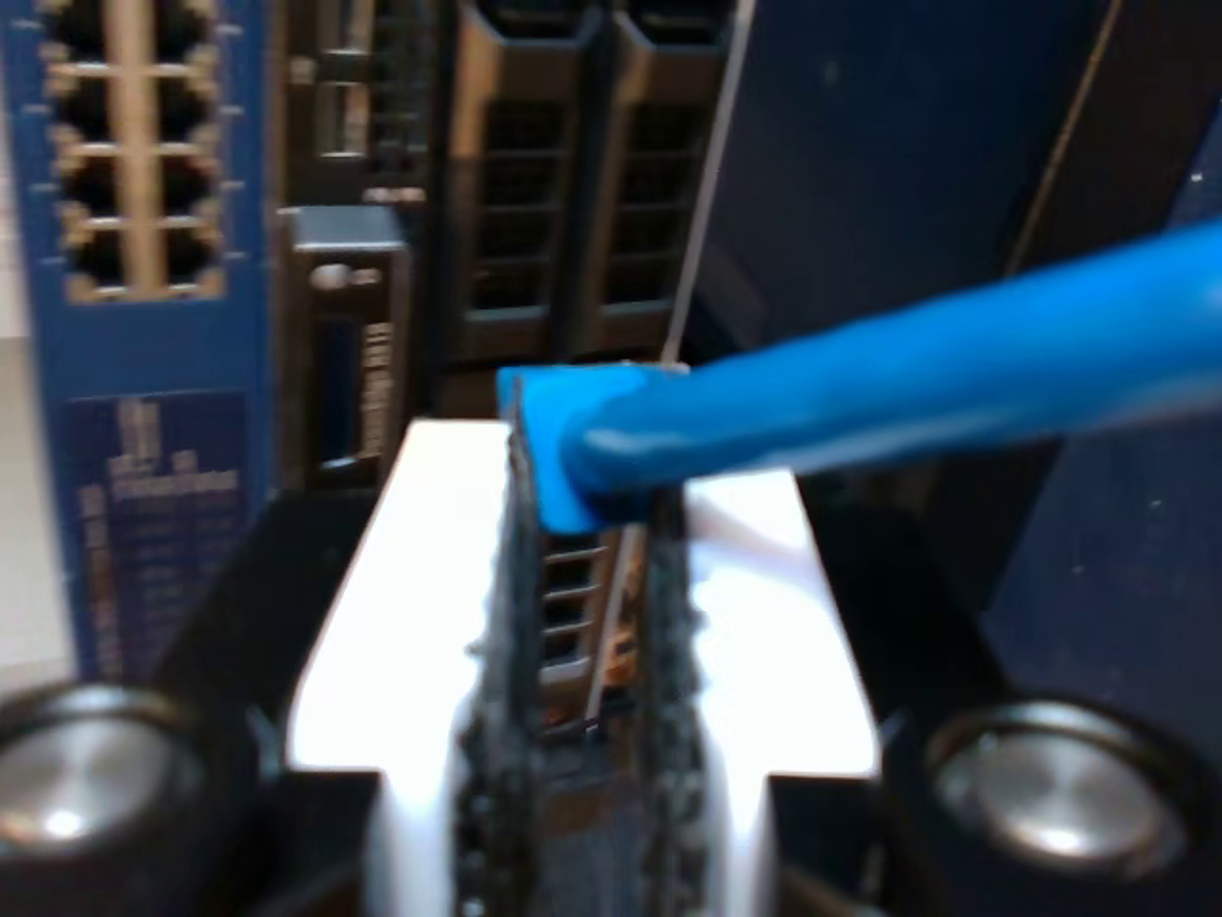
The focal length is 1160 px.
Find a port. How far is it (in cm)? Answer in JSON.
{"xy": [90, 186], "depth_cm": 20.8}
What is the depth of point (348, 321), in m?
0.213
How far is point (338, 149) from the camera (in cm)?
21.1
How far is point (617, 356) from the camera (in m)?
0.250
